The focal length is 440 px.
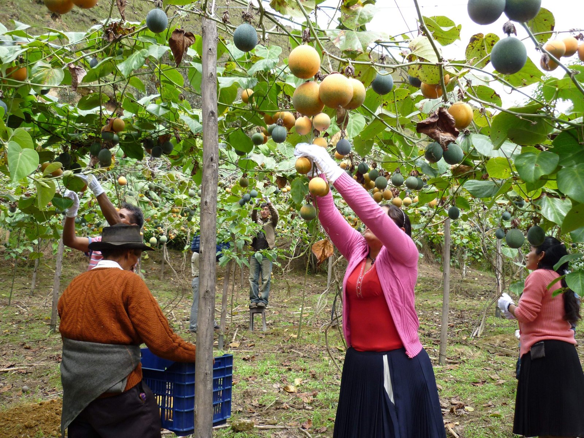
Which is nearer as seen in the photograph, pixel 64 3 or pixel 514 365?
pixel 64 3

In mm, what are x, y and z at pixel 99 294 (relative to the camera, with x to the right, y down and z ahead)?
(-843, 332, 1943)

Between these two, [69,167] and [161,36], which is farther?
[69,167]

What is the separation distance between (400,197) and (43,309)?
23.2 ft

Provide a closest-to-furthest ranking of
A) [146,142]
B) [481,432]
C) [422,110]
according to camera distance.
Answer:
1. [422,110]
2. [146,142]
3. [481,432]

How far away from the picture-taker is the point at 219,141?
9.07ft

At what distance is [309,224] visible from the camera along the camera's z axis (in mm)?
2361

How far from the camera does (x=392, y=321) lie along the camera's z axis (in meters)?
1.89

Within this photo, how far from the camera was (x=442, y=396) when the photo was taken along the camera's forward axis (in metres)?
3.87

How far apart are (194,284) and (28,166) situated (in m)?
4.88

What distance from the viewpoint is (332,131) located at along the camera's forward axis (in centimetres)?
195

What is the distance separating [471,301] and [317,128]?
1010 centimetres

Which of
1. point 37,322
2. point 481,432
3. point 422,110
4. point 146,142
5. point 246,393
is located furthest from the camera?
point 37,322

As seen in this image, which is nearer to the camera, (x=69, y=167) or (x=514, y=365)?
(x=69, y=167)

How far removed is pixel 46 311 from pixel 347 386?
7257mm

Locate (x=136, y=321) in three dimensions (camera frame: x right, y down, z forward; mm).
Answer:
(-685, 452, 1953)

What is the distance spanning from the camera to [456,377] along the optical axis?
14.5 feet

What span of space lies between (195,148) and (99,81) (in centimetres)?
85

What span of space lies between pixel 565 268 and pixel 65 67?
3.04 meters

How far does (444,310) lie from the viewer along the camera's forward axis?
181 inches

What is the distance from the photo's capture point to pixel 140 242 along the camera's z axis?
2.18 meters

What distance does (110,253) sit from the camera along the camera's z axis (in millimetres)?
2139

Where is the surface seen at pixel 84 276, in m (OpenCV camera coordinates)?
(-0.95, 0.26, 2.03)
